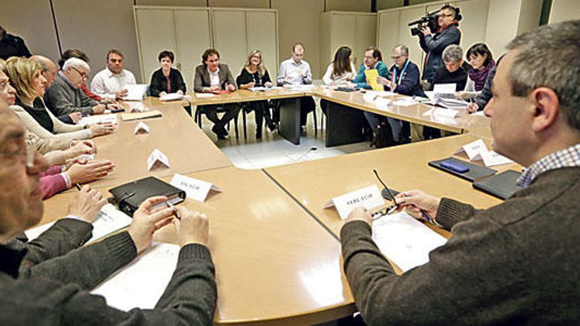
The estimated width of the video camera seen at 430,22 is 0.7 feet.
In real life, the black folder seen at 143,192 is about 0.8 feet long.
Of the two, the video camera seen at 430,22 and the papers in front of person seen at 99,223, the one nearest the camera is the papers in front of person.
